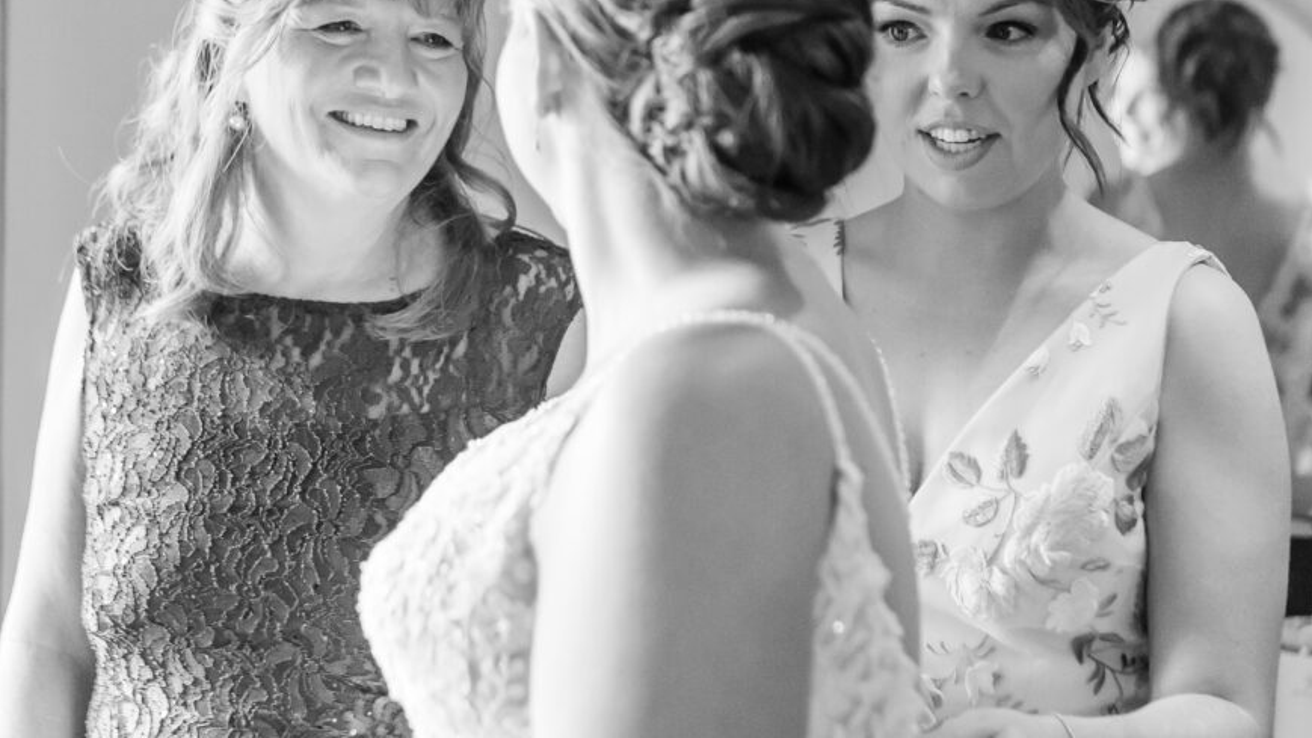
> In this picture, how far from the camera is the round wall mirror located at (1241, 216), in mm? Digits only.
2778
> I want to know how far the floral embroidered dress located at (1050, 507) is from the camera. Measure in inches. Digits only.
67.0
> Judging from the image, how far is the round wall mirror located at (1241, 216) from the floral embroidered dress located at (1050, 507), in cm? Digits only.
114.2
